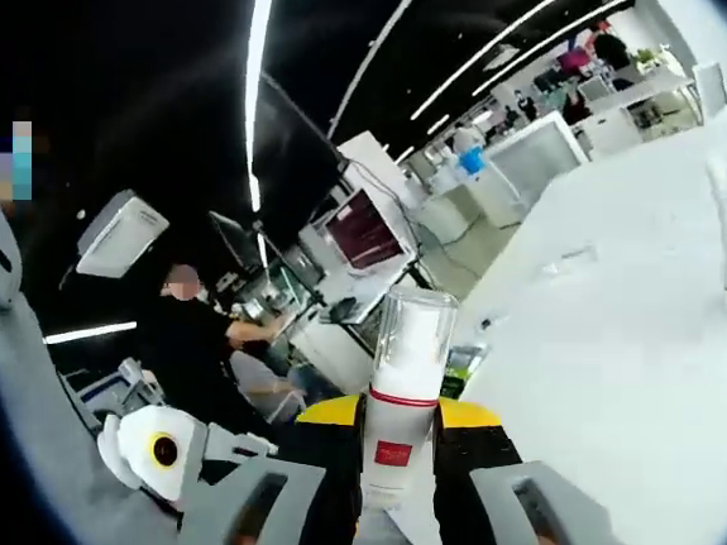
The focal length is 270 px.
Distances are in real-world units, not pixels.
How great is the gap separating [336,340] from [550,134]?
1703 mm

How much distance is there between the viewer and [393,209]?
4.48m

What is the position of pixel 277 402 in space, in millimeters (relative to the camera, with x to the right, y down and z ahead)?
(-509, 733, 1346)

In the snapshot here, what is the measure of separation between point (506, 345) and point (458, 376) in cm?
9.3

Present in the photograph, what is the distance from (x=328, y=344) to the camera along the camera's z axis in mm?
1745

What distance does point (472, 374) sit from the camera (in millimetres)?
377

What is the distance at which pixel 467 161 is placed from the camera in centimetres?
268.6

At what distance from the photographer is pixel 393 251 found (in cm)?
75.5

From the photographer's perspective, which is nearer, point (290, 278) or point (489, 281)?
point (489, 281)

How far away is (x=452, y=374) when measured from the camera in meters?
0.41

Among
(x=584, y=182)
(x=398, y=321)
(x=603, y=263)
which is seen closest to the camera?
(x=398, y=321)

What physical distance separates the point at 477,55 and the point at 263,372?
213.21 inches

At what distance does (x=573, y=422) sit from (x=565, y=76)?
17.549ft

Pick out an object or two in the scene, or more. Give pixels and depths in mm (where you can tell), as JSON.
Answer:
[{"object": "white bottle", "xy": [397, 404], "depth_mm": 90}, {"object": "white table", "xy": [631, 338]}, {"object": "seated person", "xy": [195, 333]}]

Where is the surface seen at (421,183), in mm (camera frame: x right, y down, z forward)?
(874, -1373, 3905)

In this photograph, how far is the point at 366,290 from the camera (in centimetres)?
78.5

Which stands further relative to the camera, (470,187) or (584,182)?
(470,187)

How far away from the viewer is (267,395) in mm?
1349
